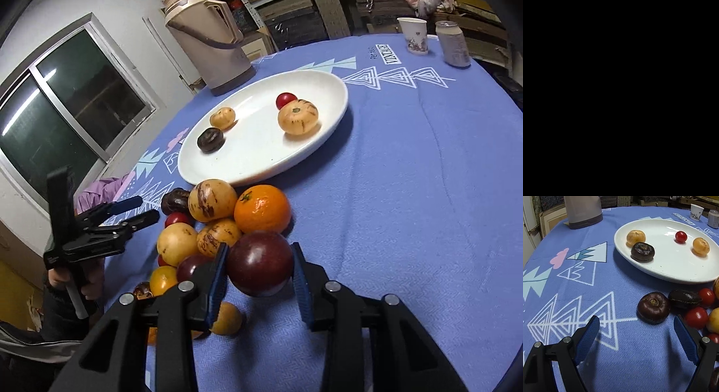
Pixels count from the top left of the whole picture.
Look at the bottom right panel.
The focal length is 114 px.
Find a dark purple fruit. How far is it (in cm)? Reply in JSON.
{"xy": [653, 307], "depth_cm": 13.6}
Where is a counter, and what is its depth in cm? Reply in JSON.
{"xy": [636, 367], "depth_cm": 10.5}
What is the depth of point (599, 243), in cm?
27.3
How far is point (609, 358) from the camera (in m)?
0.111
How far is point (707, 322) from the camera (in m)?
0.119
